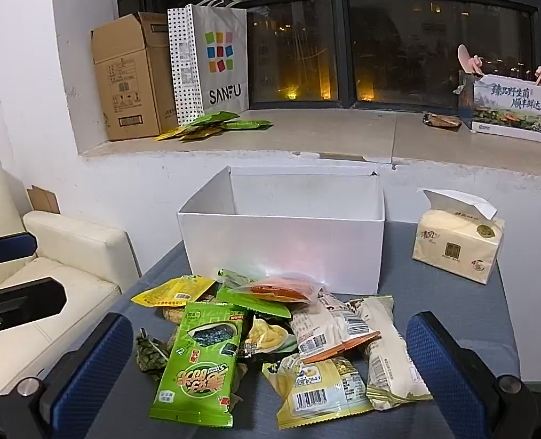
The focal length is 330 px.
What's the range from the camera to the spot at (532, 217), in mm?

490mm

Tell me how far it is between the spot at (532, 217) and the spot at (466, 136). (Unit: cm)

28.8cm

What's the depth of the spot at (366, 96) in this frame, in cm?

104.9cm

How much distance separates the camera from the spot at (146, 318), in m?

0.435m

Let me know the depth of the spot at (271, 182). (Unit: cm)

61.9cm

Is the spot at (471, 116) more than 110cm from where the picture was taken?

Nope

